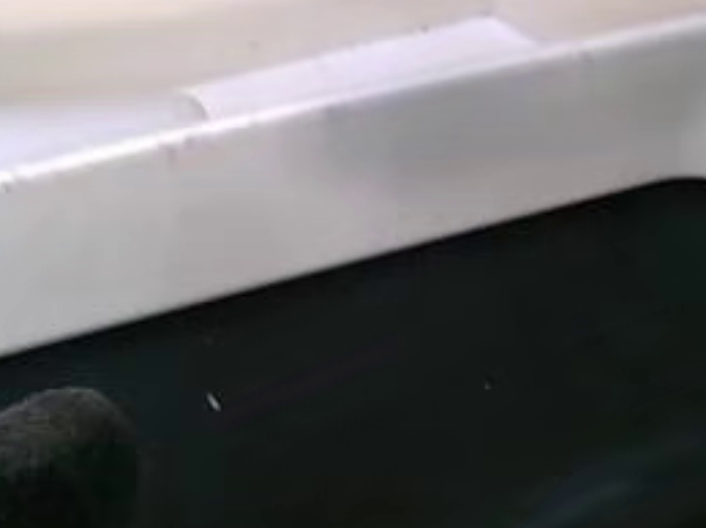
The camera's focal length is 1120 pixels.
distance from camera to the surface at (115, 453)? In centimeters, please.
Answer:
9.6 centimeters.
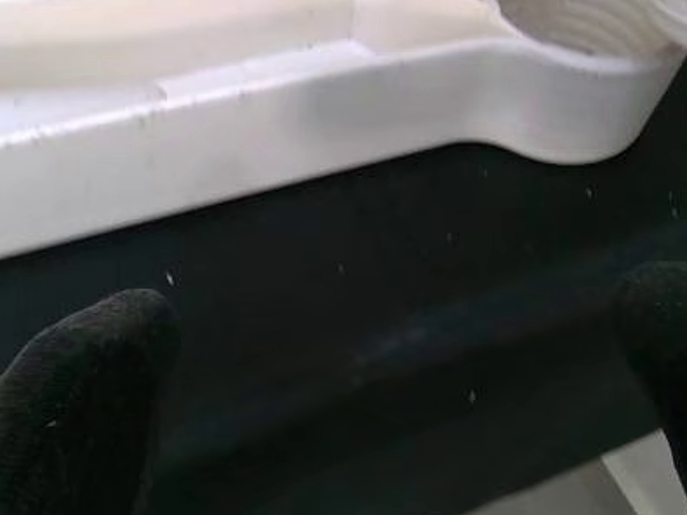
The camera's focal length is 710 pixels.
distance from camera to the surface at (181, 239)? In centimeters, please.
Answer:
16.9 centimeters.
